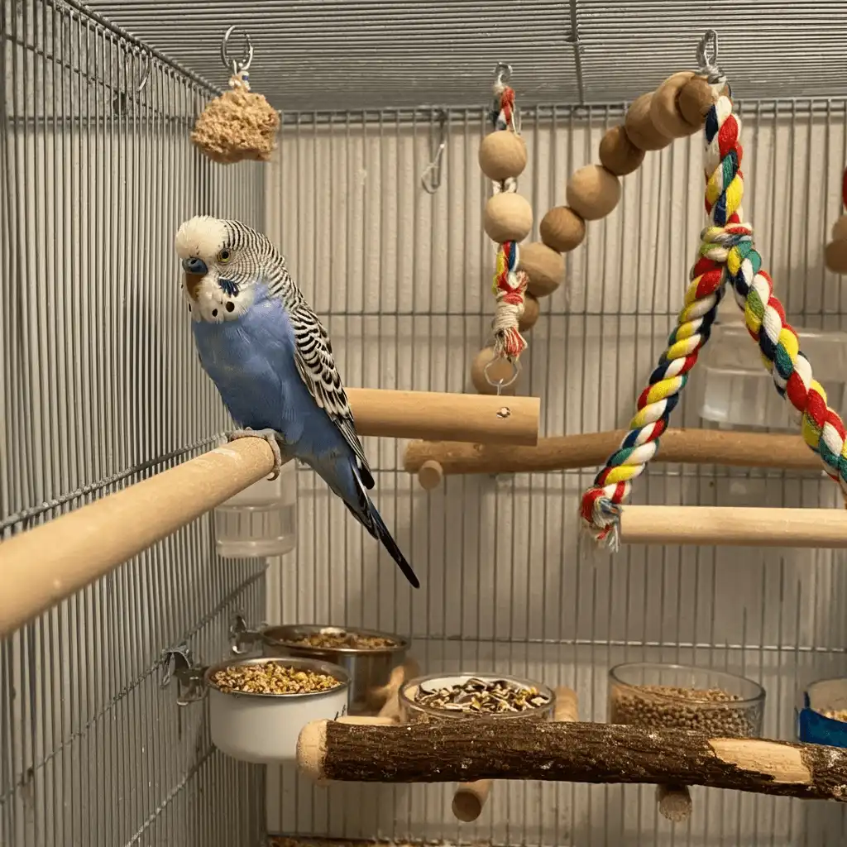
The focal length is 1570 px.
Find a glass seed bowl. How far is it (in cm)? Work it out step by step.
Position in the image: (684, 699)
Edges: (610, 691), (763, 709)
Apparent span = √((763 - 610)² + (709 - 691)²) = 154 px
Physical span ≈ 9.4 cm
Distance = focal length · physical span / apparent span = 1570 · 9.4 / 154 = 95.8 cm
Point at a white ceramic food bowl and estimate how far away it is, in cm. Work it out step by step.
Position in the image: (271, 712)
Edges: (210, 731), (349, 686)
Apparent span = √((349 - 210)² + (731 - 686)²) = 146 px
Physical span ≈ 8.3 cm
Distance = focal length · physical span / apparent span = 1570 · 8.3 / 146 = 89.3 cm
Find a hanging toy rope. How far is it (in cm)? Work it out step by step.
Position in the image: (686, 323)
Edges: (614, 547), (711, 31)
Apparent span = √((711 - 614)² + (547 - 31)²) = 525 px
Physical span ≈ 28.4 cm
Distance = focal length · physical span / apparent span = 1570 · 28.4 / 525 = 84.9 cm
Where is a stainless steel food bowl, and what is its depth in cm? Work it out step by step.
Position in the image: (347, 658)
Edges: (259, 631), (390, 675)
Apparent span = √((390 - 259)² + (675 - 631)²) = 138 px
Physical span ≈ 8.7 cm
Distance = focal length · physical span / apparent span = 1570 · 8.7 / 138 = 99.0 cm
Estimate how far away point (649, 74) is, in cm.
100.4
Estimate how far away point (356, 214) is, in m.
1.106
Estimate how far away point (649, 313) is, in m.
1.086
